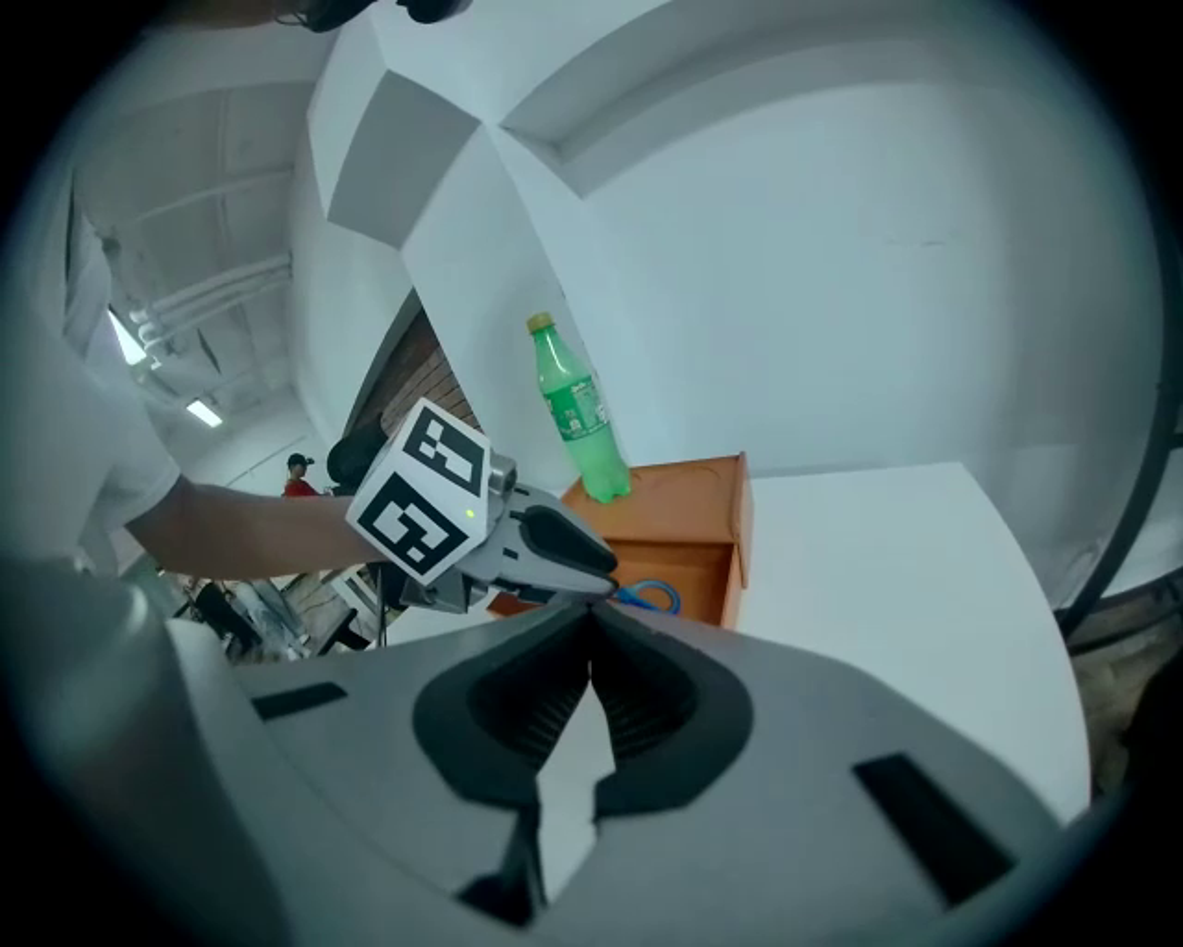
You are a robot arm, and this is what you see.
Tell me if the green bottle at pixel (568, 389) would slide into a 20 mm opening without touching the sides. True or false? False.
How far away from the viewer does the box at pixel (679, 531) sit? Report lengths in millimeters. 259 mm.
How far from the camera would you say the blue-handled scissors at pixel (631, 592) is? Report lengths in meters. 0.278 m.
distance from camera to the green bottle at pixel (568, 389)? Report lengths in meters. 0.297 m.
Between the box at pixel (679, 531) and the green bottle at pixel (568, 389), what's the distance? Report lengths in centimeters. 18.8 cm.
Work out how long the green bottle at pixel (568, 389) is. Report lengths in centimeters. 23.6 cm.
